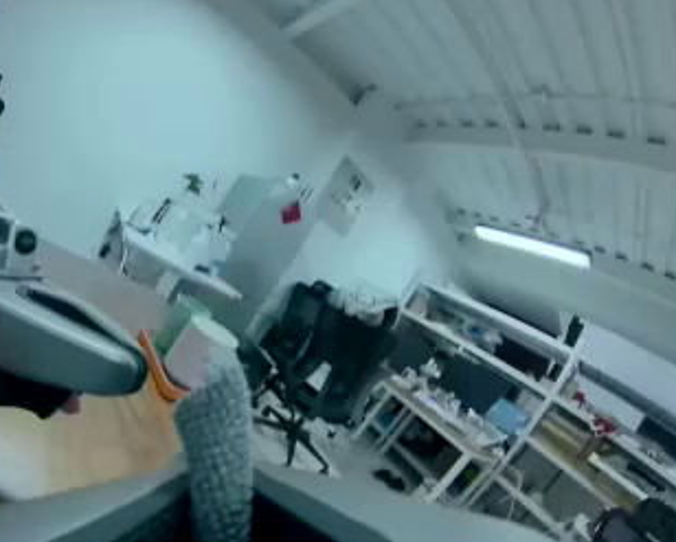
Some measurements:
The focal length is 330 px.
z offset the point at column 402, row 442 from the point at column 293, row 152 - 0.62 m
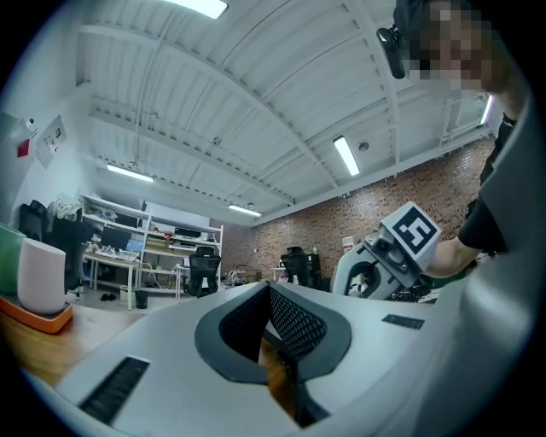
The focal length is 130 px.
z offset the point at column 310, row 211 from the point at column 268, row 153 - 1.39 m
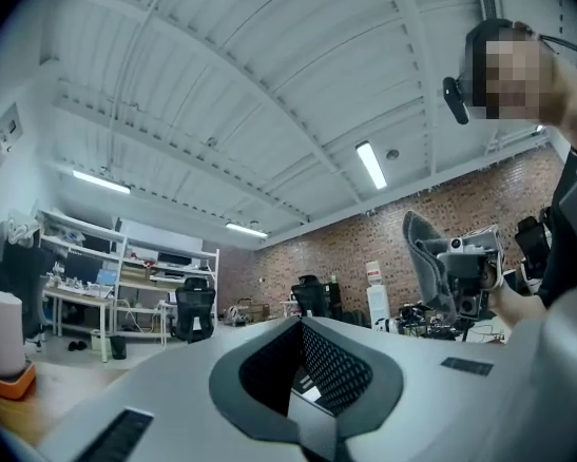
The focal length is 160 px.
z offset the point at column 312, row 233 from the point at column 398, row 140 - 2.10 m
